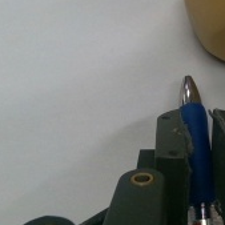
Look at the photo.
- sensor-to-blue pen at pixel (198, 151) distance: 8.8 centimeters
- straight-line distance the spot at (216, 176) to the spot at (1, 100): 9.5 centimeters
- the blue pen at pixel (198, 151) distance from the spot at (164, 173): 2.2 centimeters
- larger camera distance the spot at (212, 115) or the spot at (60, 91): the spot at (60, 91)
